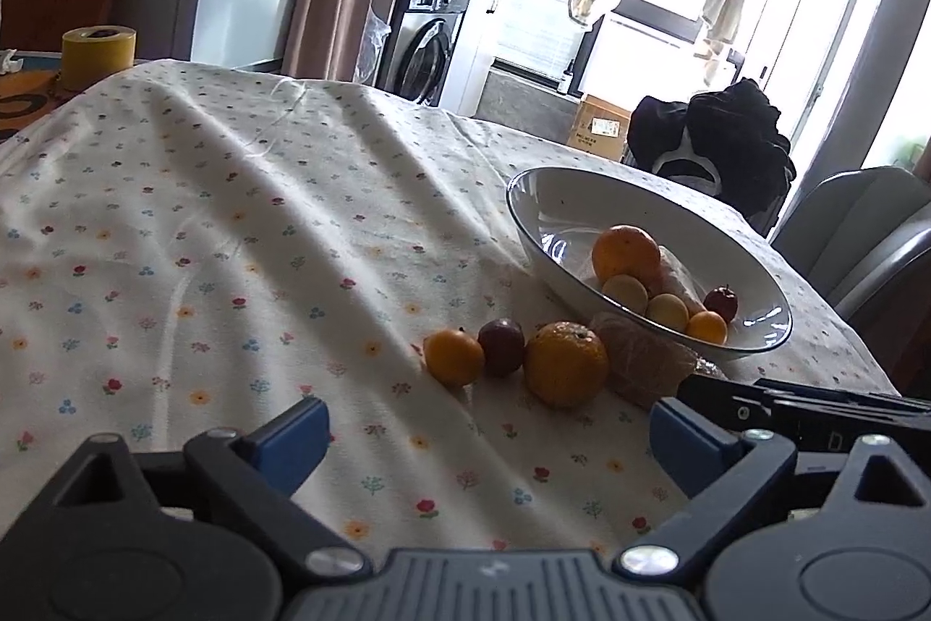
1. Can I get the width of the small orange at (x=565, y=356)?
36 mm
2. Between the small orange at (x=565, y=356) and the white bowl, which is further from where the shot was taken?
the white bowl
